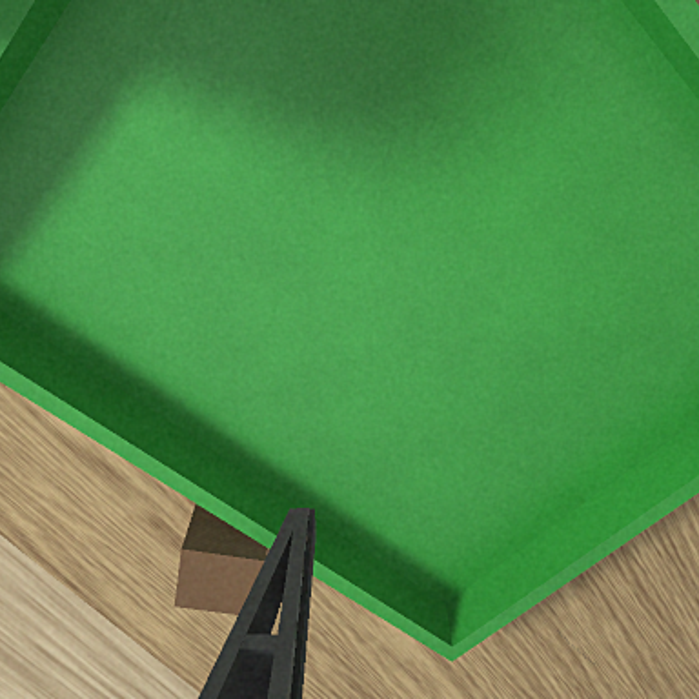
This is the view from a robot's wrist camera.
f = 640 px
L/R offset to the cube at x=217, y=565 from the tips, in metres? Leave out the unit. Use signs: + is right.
-0.08
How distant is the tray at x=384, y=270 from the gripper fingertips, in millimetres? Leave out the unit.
115
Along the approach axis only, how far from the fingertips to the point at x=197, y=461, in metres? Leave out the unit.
0.11
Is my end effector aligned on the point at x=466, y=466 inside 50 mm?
no
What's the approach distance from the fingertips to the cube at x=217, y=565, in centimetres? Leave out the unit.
9
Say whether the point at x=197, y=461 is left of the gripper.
yes
